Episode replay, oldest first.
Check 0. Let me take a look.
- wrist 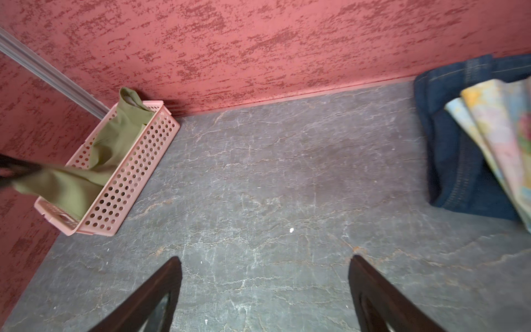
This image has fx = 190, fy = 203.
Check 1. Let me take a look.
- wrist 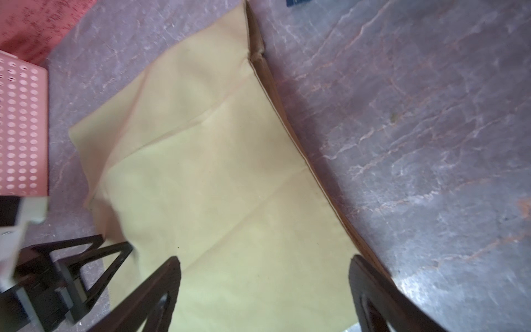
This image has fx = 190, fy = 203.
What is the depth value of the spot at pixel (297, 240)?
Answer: ~18.0 cm
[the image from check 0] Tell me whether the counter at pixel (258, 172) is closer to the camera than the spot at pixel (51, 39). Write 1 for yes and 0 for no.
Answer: 1
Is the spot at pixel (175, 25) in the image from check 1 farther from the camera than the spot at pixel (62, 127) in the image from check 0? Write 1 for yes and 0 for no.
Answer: 0
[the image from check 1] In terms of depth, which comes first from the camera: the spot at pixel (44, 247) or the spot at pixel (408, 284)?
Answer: The spot at pixel (408, 284)
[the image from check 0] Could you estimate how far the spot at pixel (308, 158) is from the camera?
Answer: ~35.6 cm
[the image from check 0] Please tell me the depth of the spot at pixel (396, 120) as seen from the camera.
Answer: ~32.7 cm
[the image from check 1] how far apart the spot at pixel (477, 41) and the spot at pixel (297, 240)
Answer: ~20.6 cm
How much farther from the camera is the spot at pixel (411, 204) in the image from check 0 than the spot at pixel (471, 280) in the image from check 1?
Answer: 12.2 cm
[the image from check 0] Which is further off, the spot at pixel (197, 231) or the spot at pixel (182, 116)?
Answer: The spot at pixel (182, 116)
